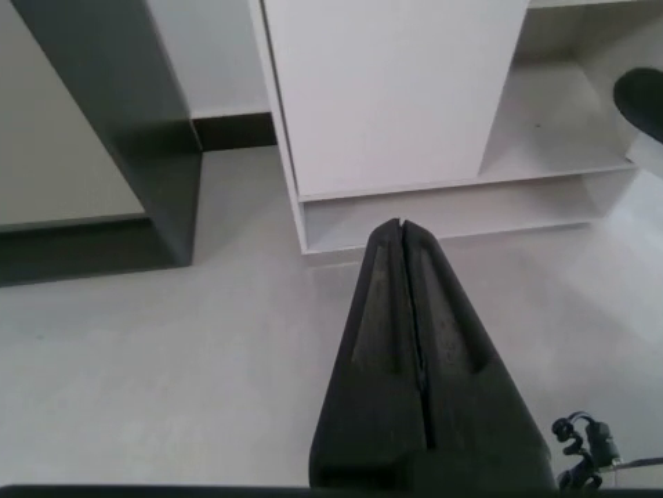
Question: Depth-wise, the point at [347, 159] or the point at [130, 353]: which comes first? Use a full sentence.
Answer: Of the point at [130, 353] and the point at [347, 159], the one nearer the lens is the point at [347, 159].

